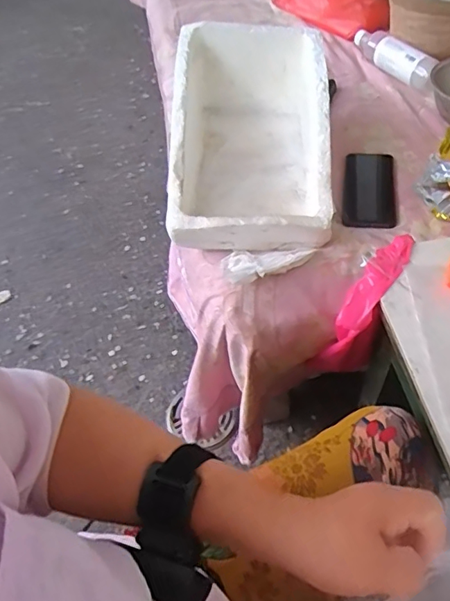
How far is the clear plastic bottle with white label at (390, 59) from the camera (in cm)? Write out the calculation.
Edges: (354, 36), (430, 77)
Physical span ≈ 16.9 cm
Span in the image = sqrt((430 - 354)^2 + (77 - 36)^2) = 86 px
Focal length ≈ 480 px
Depth = focal length * physical span / span in the image = 480 * 16.9 / 86 = 94.3 cm
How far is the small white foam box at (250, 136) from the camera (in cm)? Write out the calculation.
Edges: (248, 24), (248, 251)
Physical span ≈ 32.6 cm
Span in the image = 251 - 24 = 227 px
Depth = focal length * physical span / span in the image = 480 * 32.6 / 227 = 68.9 cm
